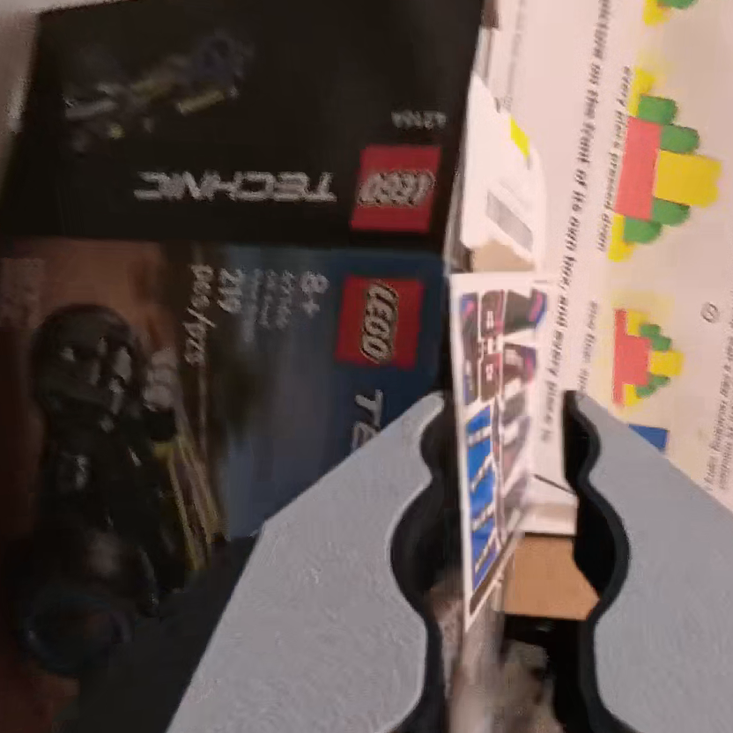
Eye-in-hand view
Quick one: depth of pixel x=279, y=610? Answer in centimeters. Around 8.3 centimeters.
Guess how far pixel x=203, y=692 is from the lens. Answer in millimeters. Around 74 millimeters.
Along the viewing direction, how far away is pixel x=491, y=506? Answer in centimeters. Around 18.7 centimeters.
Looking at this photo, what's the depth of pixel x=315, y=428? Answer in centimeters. Around 16.9 centimeters.
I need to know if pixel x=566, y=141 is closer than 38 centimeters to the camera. Yes.
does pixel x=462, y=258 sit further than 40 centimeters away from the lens No.
